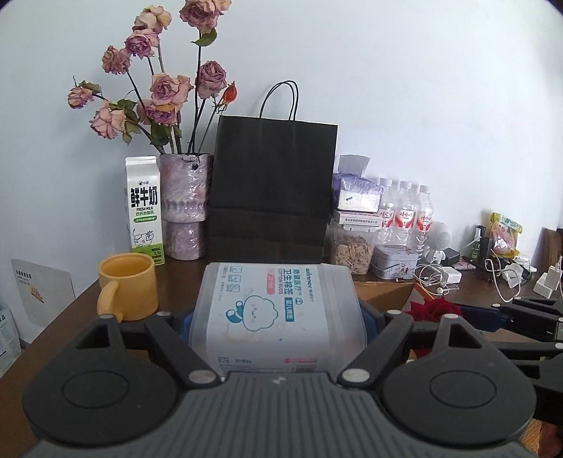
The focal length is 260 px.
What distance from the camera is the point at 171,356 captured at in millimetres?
67

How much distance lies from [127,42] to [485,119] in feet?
3.156

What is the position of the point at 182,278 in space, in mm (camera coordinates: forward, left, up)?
(492, 193, -85)

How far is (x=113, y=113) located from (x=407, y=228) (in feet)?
2.354

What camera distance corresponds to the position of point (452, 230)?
0.689 meters

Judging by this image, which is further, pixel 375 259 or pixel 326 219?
pixel 375 259

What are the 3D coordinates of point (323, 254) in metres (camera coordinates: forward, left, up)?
(0.609, -0.102, -0.044)

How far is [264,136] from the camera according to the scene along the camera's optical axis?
1.689ft

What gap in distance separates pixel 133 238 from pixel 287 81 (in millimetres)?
500

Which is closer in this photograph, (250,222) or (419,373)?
(419,373)

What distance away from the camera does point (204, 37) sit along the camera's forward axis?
32.2 cm

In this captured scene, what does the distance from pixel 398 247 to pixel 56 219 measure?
1.038 meters

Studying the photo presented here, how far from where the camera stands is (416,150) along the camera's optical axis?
62.0 centimetres

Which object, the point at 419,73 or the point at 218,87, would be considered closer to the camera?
the point at 218,87

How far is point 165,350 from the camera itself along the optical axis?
0.229 feet

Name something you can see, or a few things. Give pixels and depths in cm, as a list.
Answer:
- cotton-bud box (278, 310): 10.5 cm

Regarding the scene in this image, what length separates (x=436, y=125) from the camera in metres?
0.599

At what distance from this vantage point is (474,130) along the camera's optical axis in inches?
23.62
